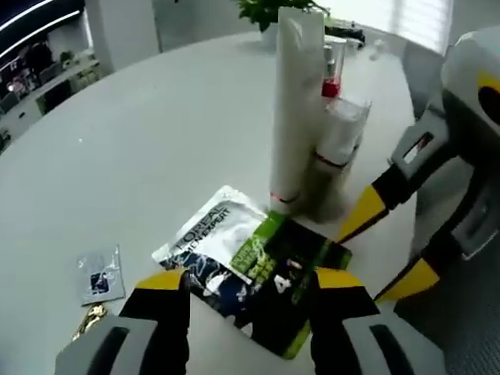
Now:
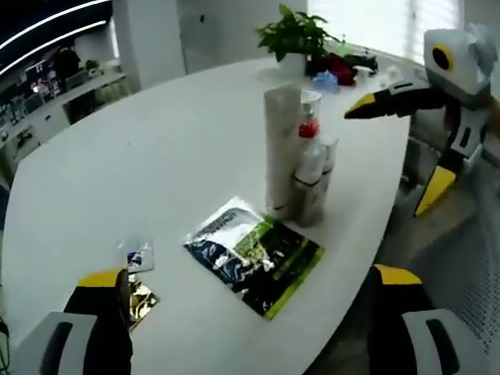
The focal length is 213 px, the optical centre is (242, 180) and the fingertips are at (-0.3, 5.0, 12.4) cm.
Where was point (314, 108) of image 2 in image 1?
[336, 57]
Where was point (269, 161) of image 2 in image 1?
[279, 129]
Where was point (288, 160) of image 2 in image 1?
[306, 128]
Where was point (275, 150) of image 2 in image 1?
[290, 111]
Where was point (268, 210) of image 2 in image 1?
[272, 202]
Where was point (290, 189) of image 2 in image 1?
[308, 172]
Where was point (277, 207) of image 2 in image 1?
[288, 199]
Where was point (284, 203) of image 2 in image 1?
[298, 192]
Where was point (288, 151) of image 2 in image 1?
[308, 113]
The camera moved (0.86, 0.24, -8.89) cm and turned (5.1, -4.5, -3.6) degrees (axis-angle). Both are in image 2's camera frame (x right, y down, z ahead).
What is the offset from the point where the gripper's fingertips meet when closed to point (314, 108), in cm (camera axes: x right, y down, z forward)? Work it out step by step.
In image 1: (336, 57)
Lens distortion: too large to triangulate
Estimated depth ~ 23.2 cm
Right of the camera ~ 8.6 cm
Down from the camera ~ -8.6 cm
Offset = (right, down, depth) - fingertips = (8.6, -8.6, 23.2) - (-0.3, 5.0, 12.4) = (8.9, -13.6, 10.8) cm
Between the fingers? no
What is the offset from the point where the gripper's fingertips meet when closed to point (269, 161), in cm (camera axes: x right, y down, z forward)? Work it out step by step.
In image 1: (279, 129)
Lens distortion: small
Corrected for the turn = (279, 129) rotated by (-5.1, 4.5, 3.6) degrees = (298, 151)
Shift in x = 298 - 269 = 29 px
Pixels from centre = 298 - 242 = 56 px
Depth = (focal length * move right - pixels from centre * move ahead) / shift = (213 * 0.86 - 56 * (-8.89)) / 29 = (183.18 - (-497.84)) / 29 = 681.02 / 29 = 23.5 cm
Right of the camera = (x - centre x) * depth / focal length = (269 - 242) * 23.5 / 213 = 3.0 cm
Down from the camera = (y - centre y) * depth / focal length = (161 - 180) * 23.5 / 213 = -2.1 cm
Offset = (right, down, depth) - fingertips = (3.0, -2.1, 23.5) - (-0.3, 5.0, 12.4) = (3.3, -7.1, 11.1) cm
Between the fingers? no
